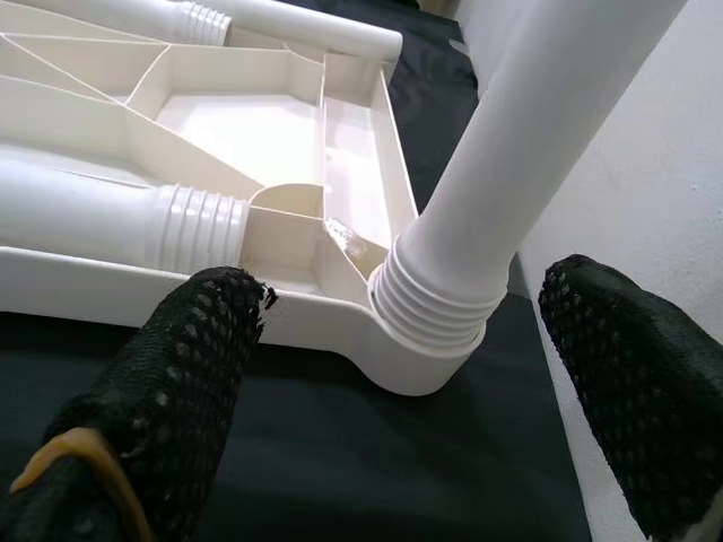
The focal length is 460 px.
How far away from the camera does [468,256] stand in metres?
0.153

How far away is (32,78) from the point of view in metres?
0.239

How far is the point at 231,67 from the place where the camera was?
1.087ft

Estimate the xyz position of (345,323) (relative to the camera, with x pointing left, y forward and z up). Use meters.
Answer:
(0.007, 0.180, -0.023)

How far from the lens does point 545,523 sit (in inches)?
6.58

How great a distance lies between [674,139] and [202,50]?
0.945ft

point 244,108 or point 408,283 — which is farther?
point 244,108

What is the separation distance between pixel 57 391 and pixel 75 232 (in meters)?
0.054

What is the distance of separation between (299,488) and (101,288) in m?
0.097

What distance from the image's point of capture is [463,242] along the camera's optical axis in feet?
0.494

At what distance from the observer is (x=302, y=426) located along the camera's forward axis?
6.77 inches

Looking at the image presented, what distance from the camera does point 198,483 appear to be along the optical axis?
65 mm

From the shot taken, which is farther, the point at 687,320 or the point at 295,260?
the point at 295,260

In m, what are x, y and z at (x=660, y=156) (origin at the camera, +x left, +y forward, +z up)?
(-0.131, 0.199, 0.048)

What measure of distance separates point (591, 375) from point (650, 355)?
0.050 ft

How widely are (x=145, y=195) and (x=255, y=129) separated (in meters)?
0.165

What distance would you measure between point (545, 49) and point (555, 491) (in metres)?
0.158

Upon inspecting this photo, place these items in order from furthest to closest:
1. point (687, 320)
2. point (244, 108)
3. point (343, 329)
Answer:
1. point (244, 108)
2. point (343, 329)
3. point (687, 320)

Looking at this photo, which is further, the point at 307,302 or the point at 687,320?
the point at 307,302

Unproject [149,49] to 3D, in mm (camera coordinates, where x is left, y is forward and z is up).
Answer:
(136, 292, 139)

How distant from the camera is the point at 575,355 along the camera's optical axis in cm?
8.4

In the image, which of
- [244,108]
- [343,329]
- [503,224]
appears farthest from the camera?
[244,108]

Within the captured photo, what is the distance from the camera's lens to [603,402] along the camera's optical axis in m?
0.075
